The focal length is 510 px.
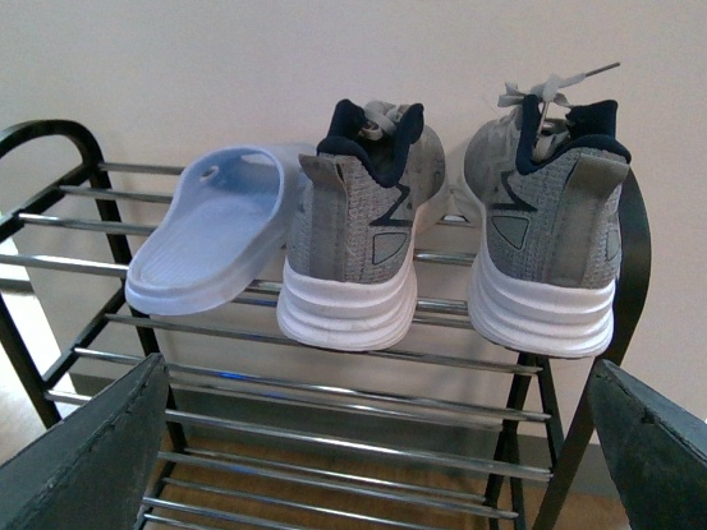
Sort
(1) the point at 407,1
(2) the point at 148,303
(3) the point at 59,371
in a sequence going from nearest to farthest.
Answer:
(2) the point at 148,303 → (1) the point at 407,1 → (3) the point at 59,371

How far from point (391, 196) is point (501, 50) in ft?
0.901

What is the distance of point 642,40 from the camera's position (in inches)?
17.15

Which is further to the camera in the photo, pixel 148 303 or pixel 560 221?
pixel 148 303

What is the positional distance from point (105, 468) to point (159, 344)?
2.381 feet

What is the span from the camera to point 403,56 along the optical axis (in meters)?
0.470

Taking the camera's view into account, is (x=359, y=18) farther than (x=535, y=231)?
Yes

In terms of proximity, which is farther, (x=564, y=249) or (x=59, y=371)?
(x=59, y=371)

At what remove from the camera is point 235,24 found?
1.559 ft

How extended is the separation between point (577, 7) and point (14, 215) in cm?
53.7

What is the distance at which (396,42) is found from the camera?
46.4cm

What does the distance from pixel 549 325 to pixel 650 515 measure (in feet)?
0.569

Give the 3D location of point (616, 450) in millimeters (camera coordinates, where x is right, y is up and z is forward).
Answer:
(47, -33, 92)

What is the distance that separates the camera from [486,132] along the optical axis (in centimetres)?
37.3

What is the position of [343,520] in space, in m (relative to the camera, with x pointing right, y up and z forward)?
(-0.015, -0.377, 0.752)

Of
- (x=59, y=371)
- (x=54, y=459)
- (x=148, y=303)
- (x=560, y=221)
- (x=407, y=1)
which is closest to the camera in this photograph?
(x=54, y=459)

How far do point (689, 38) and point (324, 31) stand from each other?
0.313m

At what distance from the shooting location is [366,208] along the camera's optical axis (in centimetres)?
25.2

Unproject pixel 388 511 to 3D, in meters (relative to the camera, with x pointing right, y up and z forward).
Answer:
(0.051, -0.368, 0.761)

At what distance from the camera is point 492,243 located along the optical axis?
269 mm

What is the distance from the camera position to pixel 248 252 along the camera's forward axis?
1.017ft

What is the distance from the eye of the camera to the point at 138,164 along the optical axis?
56.3 cm

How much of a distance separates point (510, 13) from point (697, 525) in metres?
0.453
